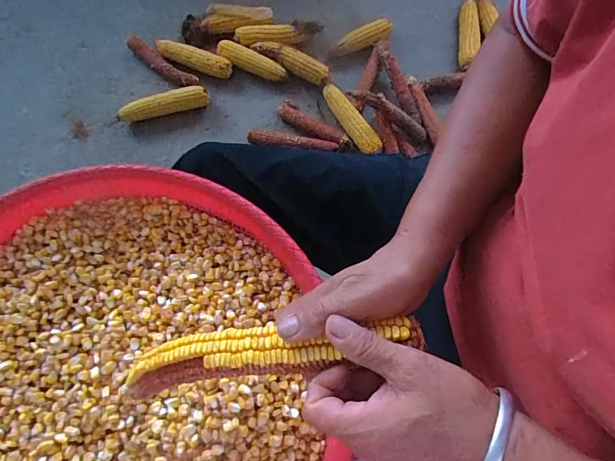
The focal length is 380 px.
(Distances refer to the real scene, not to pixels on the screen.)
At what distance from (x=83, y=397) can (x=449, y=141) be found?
424 mm

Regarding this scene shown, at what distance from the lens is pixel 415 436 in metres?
0.230

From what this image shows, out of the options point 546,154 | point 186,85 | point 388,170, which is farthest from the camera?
point 186,85

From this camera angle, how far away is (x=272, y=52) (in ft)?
3.075

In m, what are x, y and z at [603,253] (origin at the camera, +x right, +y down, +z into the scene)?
(0.141, 0.011, 0.183)

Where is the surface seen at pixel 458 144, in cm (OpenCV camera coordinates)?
(12.4, -7.1, 31.4)

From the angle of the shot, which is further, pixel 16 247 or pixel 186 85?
pixel 186 85

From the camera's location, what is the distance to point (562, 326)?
0.216 m

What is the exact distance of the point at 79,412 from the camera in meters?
0.382

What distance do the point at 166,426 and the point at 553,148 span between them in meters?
0.393

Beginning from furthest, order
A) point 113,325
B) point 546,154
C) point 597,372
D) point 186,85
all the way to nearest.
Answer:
point 186,85
point 113,325
point 546,154
point 597,372

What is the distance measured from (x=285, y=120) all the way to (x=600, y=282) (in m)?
0.817

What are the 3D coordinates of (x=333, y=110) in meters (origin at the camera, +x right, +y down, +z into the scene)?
(0.061, -0.287, 0.913)

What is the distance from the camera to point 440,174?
1.024 ft

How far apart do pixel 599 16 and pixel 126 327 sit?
17.87 inches

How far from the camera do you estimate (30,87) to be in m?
0.926

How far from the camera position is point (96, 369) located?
39.1 cm

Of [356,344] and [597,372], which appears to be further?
[356,344]

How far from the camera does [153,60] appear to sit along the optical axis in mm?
931

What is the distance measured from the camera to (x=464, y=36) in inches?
38.61

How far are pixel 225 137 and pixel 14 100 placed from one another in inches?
19.51

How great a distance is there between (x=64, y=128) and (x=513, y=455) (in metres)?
1.054

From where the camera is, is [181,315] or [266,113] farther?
[266,113]
